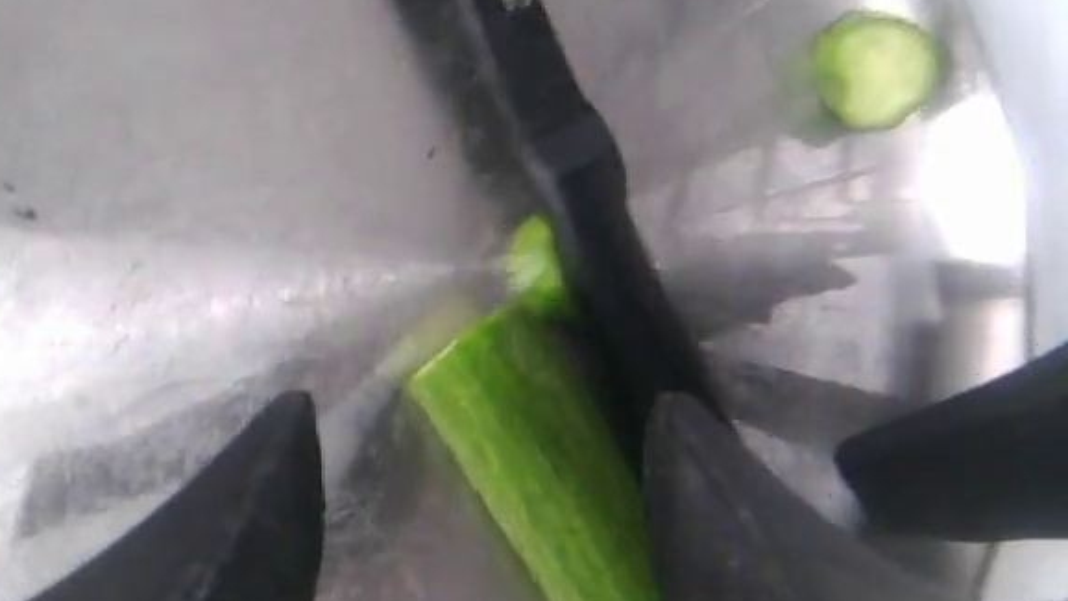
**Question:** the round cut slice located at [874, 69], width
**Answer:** About 3.2cm

